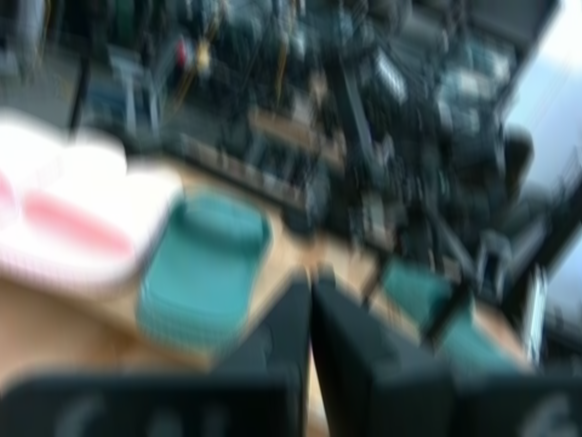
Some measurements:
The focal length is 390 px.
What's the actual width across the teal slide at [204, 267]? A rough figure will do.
8 cm wide.
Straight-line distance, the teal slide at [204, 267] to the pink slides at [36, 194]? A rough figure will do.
They're about 14 cm apart.
